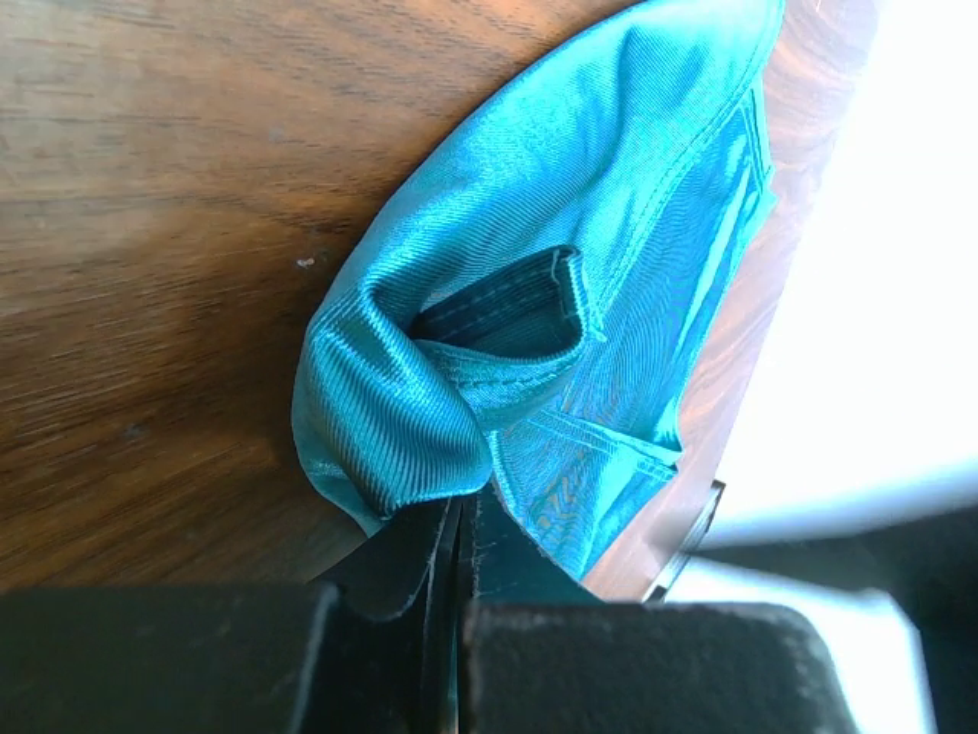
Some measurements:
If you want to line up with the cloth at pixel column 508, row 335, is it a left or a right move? Right
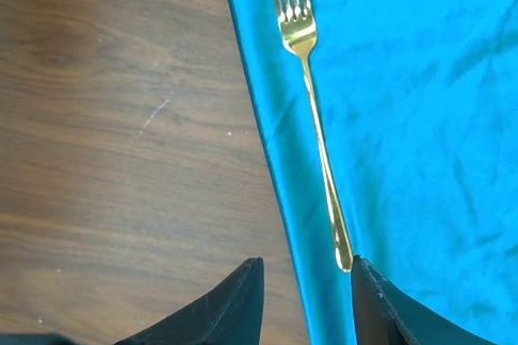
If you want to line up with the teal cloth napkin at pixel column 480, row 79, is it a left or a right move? Right
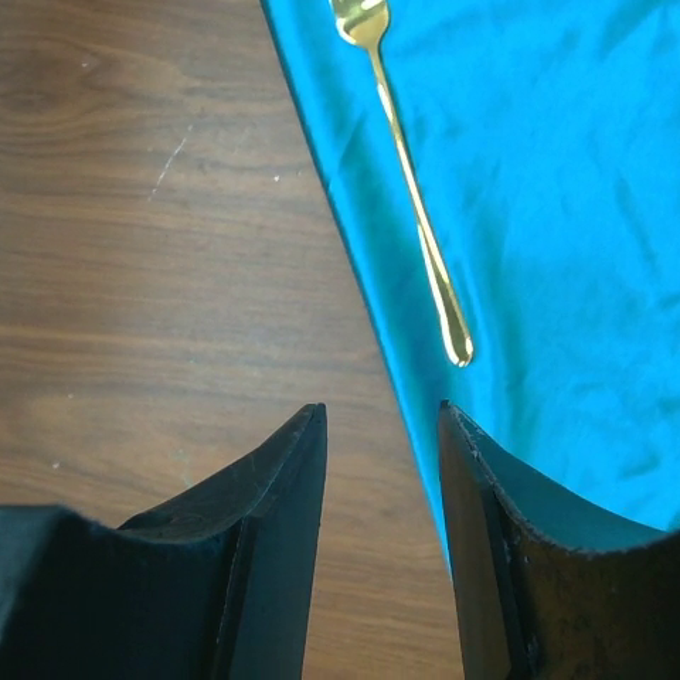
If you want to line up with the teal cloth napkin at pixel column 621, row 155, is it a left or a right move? Right
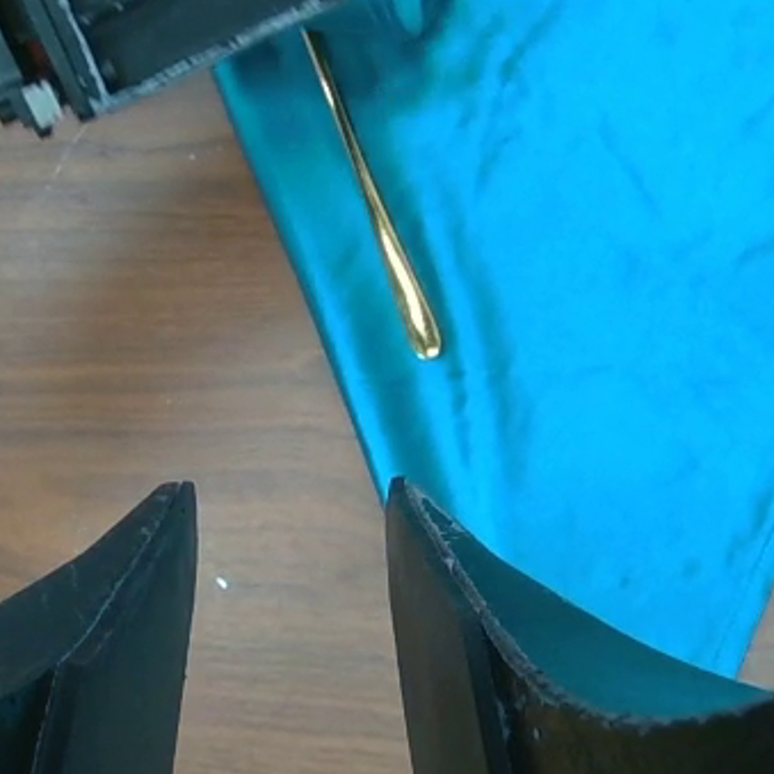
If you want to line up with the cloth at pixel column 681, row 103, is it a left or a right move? Right
